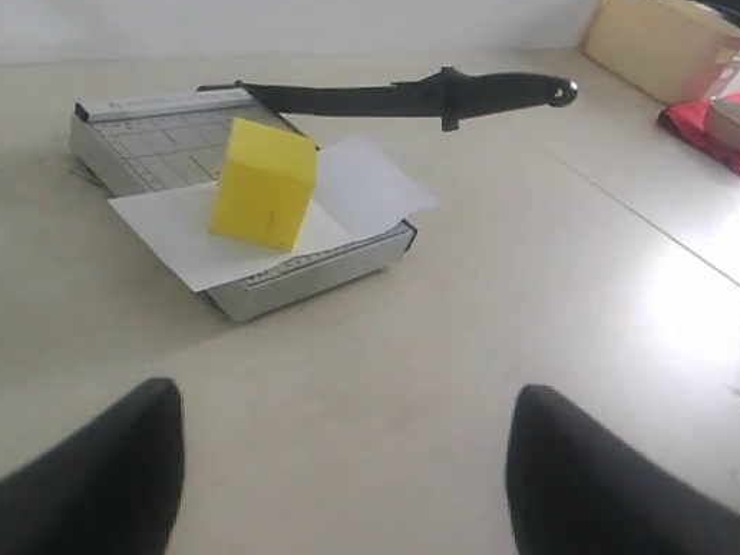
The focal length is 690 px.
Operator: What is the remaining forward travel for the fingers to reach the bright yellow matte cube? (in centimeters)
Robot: 34.0 cm
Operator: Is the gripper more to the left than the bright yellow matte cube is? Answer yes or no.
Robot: No
